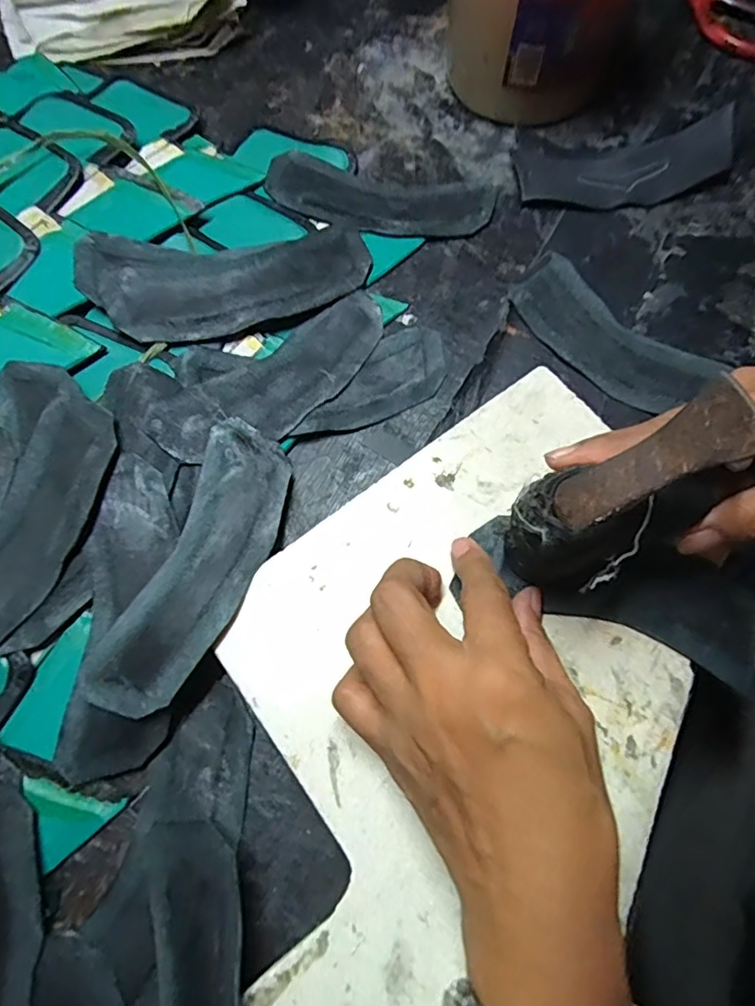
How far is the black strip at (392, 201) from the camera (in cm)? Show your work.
Edges: (264, 179), (492, 217)
Real size ≈ 15.1 cm
Size in pixels = √((492 - 264)² + (217 - 179)²) = 231 px
Focal length ≈ 560 px
Distance = focal length · real size / size in pixels = 560 · 15.1 / 231 = 36.6 cm
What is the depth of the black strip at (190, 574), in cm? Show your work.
Edges: (267, 441), (120, 716)
Real size ≈ 15.3 cm
Size in pixels = √((267 - 120)² + (716 - 441)²) = 312 px
Distance = focal length · real size / size in pixels = 560 · 15.3 / 312 = 27.5 cm
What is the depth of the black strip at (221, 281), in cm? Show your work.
Edges: (73, 278), (369, 271)
Real size ≈ 17.3 cm
Size in pixels = √((369 - 73)² + (278 - 271)²) = 296 px
Distance = focal length · real size / size in pixels = 560 · 17.3 / 296 = 32.7 cm
